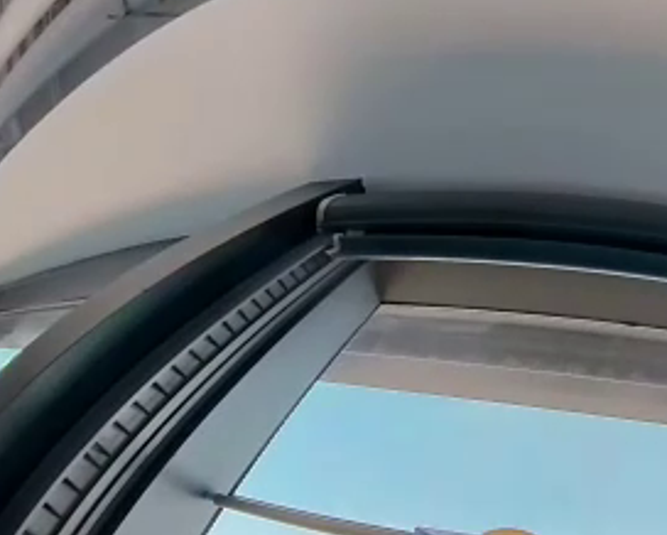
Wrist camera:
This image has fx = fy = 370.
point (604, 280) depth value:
251 mm
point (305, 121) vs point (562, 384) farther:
point (305, 121)
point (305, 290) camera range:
308 mm
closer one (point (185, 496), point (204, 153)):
point (185, 496)
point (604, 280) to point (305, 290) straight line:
243 mm
